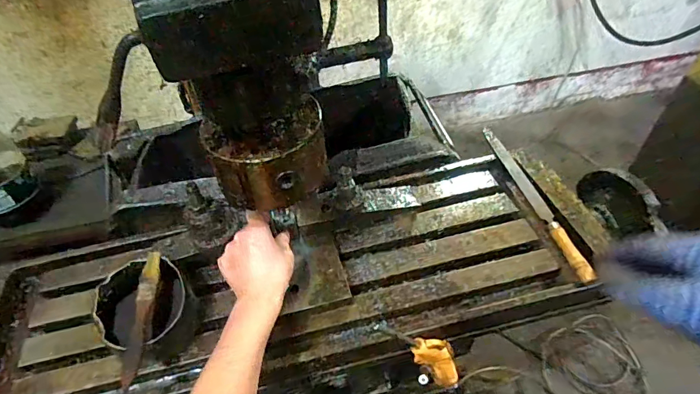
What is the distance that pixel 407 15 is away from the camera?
1.63m

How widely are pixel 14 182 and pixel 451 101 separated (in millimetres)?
1745

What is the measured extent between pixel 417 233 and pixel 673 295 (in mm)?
303

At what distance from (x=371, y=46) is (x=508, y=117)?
1.85m

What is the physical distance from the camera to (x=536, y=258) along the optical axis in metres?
0.55

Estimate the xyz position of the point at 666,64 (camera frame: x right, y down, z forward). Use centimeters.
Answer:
(157.6, -66.5, 224.7)

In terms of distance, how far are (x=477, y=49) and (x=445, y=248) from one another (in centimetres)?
149.1

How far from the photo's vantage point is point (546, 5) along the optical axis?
1750 millimetres

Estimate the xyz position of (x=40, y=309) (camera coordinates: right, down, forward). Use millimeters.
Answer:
(-414, 151, 544)

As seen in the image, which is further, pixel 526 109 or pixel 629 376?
pixel 526 109

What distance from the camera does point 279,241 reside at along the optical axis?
507 millimetres

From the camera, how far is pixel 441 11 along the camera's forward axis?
1657 mm

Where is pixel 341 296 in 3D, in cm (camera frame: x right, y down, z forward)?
(-1.1, 11.6, 50.6)

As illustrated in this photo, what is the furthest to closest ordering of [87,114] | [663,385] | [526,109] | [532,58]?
[526,109] > [532,58] > [87,114] > [663,385]

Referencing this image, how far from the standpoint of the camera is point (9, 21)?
1.34 meters

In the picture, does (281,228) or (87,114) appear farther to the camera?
(87,114)

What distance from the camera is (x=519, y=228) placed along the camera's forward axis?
581 millimetres

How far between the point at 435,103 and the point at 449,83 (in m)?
0.15

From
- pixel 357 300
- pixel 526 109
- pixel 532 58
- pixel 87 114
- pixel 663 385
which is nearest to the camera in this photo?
pixel 357 300

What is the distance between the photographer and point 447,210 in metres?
0.60

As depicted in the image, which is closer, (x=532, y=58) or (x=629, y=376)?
(x=629, y=376)

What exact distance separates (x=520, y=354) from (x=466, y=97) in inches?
45.56

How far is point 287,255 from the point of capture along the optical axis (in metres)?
0.48
